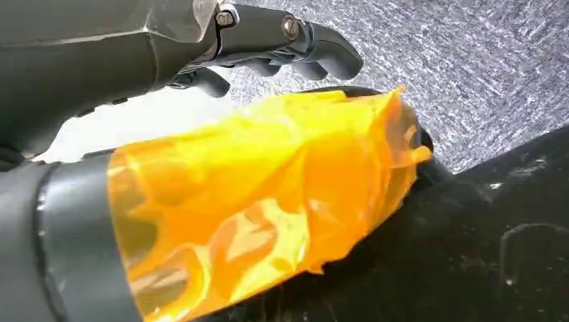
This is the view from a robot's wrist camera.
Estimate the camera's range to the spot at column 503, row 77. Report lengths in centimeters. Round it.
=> Around 49 cm
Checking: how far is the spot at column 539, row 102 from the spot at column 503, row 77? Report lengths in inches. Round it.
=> Around 2 in
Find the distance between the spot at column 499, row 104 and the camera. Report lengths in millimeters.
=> Around 493 mm
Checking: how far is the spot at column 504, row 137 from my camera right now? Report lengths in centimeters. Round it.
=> Around 49 cm
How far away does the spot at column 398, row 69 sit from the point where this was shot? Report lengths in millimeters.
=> Around 601 mm
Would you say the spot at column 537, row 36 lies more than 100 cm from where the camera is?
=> No
